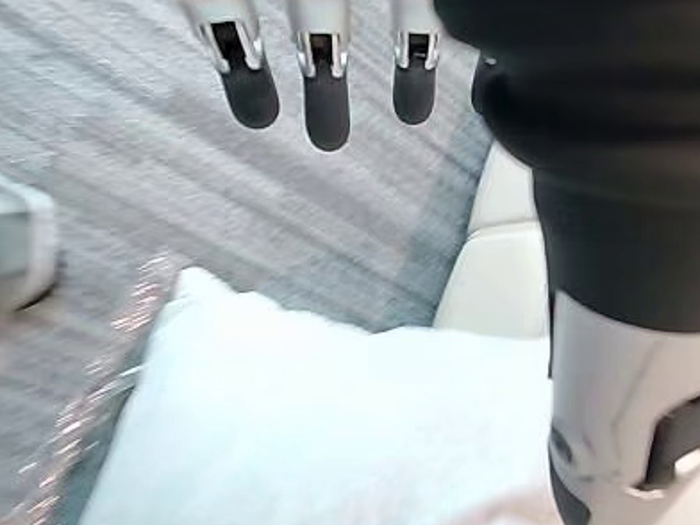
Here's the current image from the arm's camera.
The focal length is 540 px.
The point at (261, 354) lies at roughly 387 millimetres from the camera.
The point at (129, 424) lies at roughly 396 millimetres from the camera.
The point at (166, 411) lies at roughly 382 millimetres from the camera.
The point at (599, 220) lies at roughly 62 millimetres from the camera.
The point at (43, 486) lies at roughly 428 millimetres from the camera.
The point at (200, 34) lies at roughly 149 millimetres from the camera.
